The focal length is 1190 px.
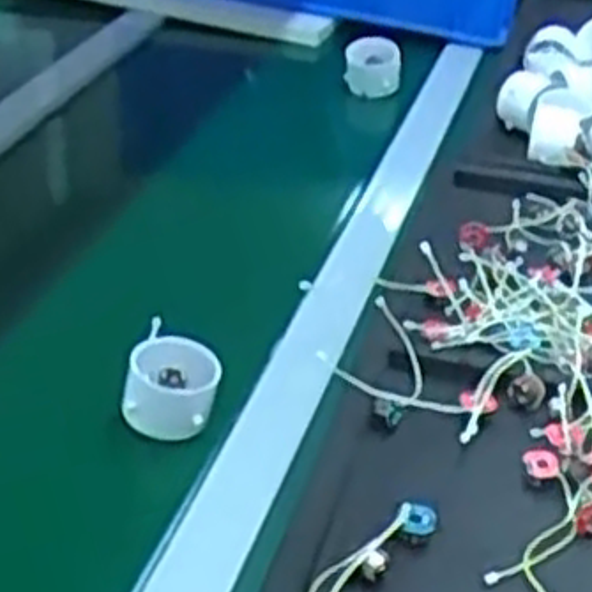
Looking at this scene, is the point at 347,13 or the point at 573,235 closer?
the point at 573,235

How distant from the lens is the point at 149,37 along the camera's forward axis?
1313 millimetres

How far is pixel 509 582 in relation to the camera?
1.889 ft

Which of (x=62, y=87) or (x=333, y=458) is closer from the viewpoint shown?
(x=333, y=458)

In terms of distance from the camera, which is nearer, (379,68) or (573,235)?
(573,235)

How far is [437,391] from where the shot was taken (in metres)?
0.713

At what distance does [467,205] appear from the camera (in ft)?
3.001

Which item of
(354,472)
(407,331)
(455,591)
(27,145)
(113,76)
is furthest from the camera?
(113,76)

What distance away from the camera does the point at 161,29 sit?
132.8cm

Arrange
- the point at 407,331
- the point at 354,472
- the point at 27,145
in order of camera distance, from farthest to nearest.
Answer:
the point at 27,145 > the point at 407,331 > the point at 354,472

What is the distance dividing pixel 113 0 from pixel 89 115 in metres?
0.224

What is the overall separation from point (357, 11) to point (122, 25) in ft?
0.842

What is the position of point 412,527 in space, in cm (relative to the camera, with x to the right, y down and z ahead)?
(5.9, 11.6, 59.4)

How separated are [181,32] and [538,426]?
80.3 centimetres

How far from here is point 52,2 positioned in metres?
1.460

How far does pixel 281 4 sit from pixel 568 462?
83.4cm

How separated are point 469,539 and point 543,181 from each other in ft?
1.403

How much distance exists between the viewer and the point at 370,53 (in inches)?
45.93

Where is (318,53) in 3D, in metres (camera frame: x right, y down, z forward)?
(0.025, -0.263, 1.286)

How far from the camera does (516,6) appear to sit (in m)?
1.319

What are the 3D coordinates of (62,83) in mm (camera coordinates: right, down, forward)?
(-226, -208, 1187)

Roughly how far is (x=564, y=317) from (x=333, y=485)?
0.207m

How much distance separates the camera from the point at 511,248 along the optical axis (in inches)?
33.53
